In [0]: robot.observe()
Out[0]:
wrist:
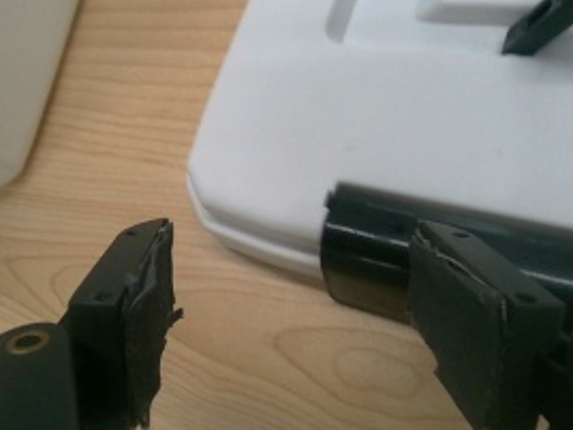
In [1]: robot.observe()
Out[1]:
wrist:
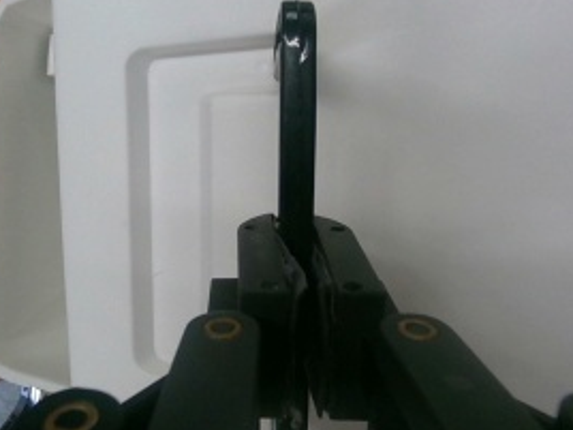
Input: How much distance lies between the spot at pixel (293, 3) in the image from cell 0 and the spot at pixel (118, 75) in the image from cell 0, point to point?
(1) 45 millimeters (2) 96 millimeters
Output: (2)
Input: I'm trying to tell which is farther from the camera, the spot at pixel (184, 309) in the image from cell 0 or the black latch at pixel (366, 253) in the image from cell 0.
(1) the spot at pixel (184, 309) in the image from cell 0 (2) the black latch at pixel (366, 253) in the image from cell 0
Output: (1)
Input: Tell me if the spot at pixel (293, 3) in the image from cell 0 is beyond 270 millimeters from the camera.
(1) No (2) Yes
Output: (1)
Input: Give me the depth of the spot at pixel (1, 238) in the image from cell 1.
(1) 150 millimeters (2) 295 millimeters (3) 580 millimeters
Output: (2)
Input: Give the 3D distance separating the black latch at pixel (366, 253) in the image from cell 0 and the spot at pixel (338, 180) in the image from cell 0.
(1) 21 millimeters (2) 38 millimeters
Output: (1)
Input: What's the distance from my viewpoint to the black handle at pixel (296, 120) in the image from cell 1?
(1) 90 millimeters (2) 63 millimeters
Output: (1)
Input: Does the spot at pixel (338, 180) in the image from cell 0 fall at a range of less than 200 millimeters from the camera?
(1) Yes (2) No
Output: (1)
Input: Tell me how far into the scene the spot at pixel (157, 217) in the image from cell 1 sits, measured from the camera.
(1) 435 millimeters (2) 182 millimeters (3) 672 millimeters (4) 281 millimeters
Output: (2)
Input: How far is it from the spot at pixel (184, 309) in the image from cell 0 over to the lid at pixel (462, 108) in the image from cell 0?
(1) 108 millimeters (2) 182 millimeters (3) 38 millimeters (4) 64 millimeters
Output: (1)
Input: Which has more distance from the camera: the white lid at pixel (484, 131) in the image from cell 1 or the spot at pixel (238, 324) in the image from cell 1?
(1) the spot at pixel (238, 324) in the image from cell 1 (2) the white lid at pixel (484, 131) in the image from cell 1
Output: (2)
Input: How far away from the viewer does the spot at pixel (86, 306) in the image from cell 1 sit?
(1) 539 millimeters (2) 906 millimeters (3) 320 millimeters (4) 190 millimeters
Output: (4)
